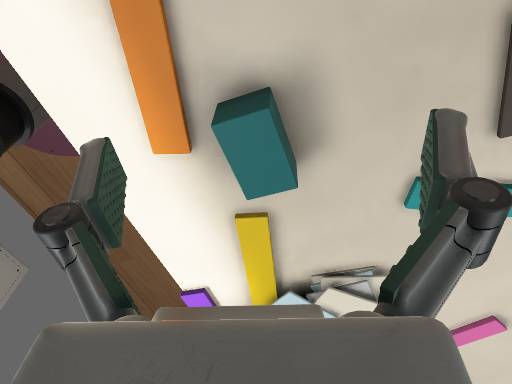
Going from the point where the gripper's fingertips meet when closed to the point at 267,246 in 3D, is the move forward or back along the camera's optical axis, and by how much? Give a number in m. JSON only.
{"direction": "forward", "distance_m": 0.334}

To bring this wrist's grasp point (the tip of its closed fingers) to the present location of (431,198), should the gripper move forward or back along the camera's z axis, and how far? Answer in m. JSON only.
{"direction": "back", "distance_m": 0.047}

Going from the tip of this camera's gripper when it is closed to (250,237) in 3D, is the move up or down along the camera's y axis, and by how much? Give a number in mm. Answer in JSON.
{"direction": "down", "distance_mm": 85}

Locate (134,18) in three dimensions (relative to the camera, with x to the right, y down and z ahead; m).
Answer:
(-0.108, -0.155, 0.305)

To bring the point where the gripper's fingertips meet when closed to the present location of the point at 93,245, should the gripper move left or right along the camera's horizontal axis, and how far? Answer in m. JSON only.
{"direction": "left", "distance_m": 0.052}

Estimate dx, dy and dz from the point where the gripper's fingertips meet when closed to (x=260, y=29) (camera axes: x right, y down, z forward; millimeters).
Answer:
(0, -129, 160)

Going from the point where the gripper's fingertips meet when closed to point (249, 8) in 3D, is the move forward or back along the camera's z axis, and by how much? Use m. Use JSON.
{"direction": "forward", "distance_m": 0.149}

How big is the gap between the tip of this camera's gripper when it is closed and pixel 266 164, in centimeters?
19.6

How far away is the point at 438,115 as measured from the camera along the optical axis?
134 millimetres

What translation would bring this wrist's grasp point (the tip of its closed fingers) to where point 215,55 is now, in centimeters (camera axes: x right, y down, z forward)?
(-4.3, -11.2, 17.7)

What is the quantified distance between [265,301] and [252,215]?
0.644 ft

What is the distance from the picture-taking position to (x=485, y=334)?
613mm

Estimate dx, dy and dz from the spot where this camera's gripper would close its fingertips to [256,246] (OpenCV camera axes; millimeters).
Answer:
(-3, 99, 335)

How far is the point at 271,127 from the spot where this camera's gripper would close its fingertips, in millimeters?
173

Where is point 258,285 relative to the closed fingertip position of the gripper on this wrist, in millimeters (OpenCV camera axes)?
(0, 171, 395)

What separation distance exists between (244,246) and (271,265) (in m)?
0.057

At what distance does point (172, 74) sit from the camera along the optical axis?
33.6 cm

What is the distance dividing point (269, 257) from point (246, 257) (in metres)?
0.034

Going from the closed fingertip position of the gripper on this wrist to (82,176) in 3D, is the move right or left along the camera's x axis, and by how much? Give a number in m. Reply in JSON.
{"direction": "left", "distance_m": 0.071}

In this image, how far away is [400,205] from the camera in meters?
0.444
